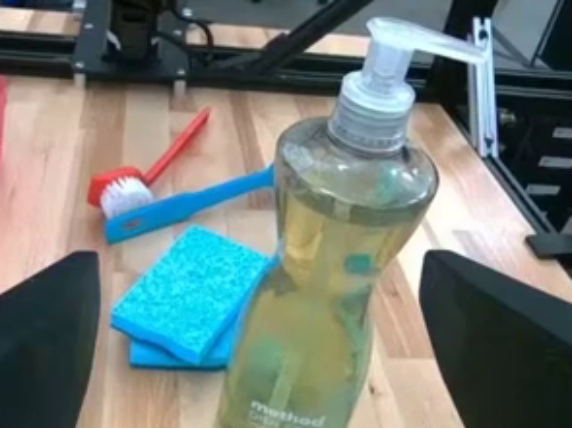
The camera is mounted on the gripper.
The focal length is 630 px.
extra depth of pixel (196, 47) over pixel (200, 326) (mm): 332
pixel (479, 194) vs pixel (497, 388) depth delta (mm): 523
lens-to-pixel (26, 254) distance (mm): 440
